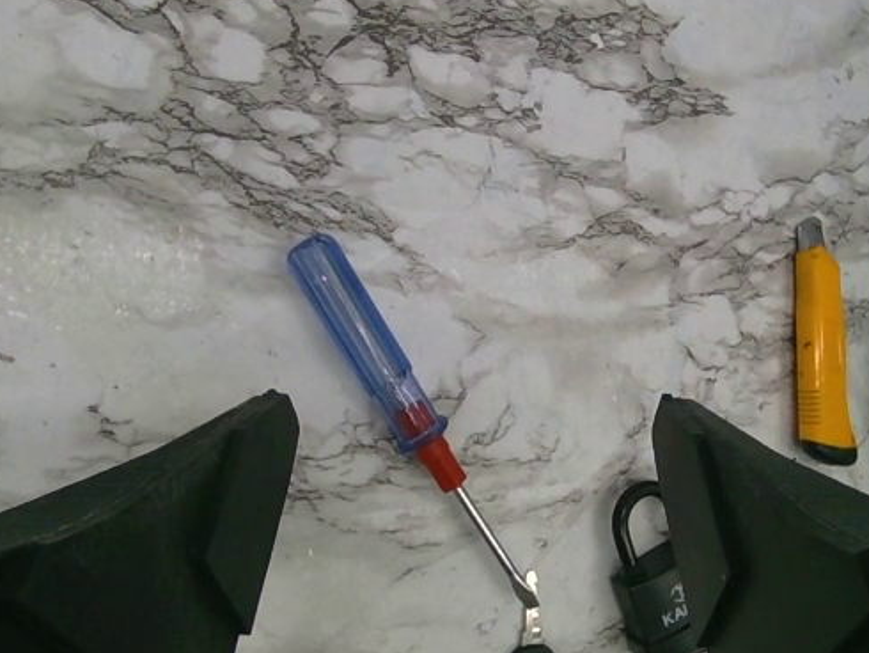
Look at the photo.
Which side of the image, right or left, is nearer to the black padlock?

right

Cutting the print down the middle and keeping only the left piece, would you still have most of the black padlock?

no

